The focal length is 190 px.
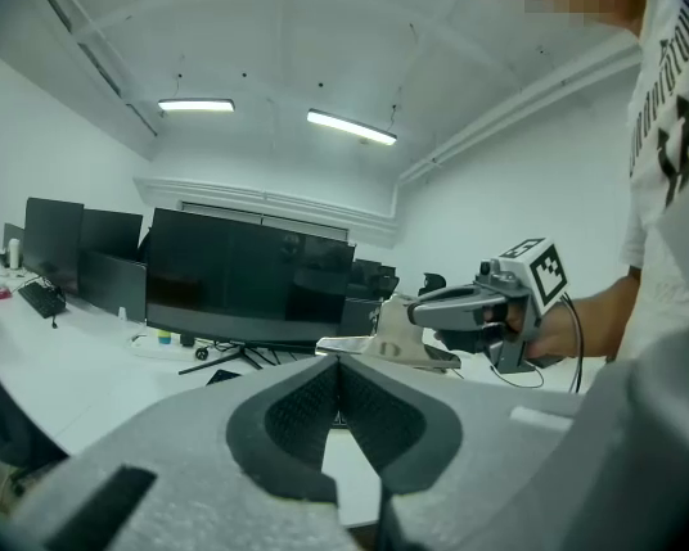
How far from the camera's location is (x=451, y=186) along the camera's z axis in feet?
8.315

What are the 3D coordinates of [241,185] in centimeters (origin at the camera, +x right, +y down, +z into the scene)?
(-183.5, -158.4, 297.0)

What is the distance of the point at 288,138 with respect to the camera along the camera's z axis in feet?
9.775

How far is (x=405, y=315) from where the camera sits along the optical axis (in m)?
0.219

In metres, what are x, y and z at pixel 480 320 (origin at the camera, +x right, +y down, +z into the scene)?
(0.144, 0.050, 0.184)

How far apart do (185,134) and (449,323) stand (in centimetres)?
487.8

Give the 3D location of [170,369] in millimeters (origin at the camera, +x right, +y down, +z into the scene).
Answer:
(-517, 293, 434)

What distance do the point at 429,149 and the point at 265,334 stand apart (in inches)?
146.24

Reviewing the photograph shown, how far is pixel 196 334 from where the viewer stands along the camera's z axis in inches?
19.43

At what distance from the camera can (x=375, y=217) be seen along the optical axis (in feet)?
11.860

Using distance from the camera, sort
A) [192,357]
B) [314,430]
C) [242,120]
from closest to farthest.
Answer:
[314,430]
[192,357]
[242,120]

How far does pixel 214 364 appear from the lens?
1.734ft

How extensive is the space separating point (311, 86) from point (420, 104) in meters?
1.535

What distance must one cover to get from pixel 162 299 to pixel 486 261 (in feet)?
2.519

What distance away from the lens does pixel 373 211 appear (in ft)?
11.939

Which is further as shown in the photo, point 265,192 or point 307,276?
point 265,192

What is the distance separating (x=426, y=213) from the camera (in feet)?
10.065

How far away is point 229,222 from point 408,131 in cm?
329.8

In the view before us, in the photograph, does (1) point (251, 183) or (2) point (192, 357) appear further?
(1) point (251, 183)

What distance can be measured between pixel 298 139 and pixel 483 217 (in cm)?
326.8

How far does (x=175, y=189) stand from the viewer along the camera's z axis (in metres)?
2.788

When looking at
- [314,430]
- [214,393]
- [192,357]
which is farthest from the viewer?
[192,357]

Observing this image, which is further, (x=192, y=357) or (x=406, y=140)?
(x=406, y=140)
